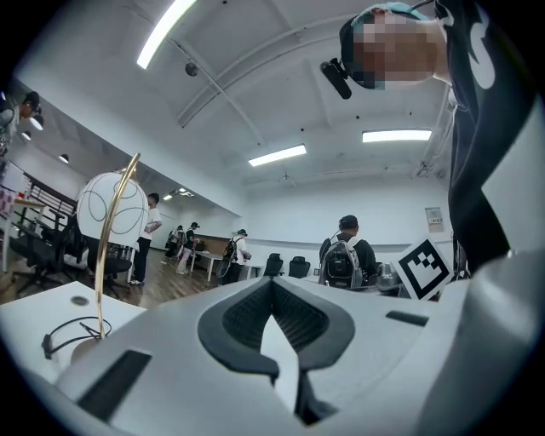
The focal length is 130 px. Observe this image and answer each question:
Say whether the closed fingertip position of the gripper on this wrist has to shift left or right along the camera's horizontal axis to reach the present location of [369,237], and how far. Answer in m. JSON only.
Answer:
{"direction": "right", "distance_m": 2.163}

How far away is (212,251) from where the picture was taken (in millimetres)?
4407

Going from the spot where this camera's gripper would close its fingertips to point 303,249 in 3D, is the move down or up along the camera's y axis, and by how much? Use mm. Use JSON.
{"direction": "down", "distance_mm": 807}

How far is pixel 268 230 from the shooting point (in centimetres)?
361.5

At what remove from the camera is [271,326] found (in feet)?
1.363

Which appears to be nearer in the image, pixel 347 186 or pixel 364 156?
pixel 364 156

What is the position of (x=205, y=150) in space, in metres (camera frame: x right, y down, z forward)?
(-1.703, -1.711, 2.942)

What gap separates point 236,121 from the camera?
2.267 m

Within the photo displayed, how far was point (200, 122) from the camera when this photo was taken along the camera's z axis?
224.6cm

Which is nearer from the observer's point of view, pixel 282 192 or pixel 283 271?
pixel 283 271

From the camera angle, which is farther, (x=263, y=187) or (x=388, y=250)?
(x=263, y=187)

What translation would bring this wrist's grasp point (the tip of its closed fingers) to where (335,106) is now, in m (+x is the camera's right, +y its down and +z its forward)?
(1.110, -1.920, 1.556)

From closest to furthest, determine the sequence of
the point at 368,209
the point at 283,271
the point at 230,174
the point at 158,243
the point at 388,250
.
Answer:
the point at 388,250 < the point at 368,209 < the point at 283,271 < the point at 230,174 < the point at 158,243

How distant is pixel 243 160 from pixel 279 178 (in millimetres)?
1135

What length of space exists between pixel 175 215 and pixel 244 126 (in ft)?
19.910

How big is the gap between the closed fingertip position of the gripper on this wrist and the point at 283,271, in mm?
3323

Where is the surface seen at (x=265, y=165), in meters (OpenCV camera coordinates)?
(-0.151, -1.386, 3.421)

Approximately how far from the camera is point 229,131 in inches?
99.57

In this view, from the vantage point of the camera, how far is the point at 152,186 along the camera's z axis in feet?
14.003

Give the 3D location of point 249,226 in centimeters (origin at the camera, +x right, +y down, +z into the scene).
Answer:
(-68.0, 33.4, 397.8)

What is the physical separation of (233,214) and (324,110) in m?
3.575

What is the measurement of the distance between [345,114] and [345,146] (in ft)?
2.425

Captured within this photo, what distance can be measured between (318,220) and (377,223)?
1377 millimetres

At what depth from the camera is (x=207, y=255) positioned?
366.4cm

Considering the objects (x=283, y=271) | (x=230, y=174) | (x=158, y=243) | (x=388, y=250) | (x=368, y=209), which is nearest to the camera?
(x=388, y=250)

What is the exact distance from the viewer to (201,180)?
9.451 feet

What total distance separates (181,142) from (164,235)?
4845mm
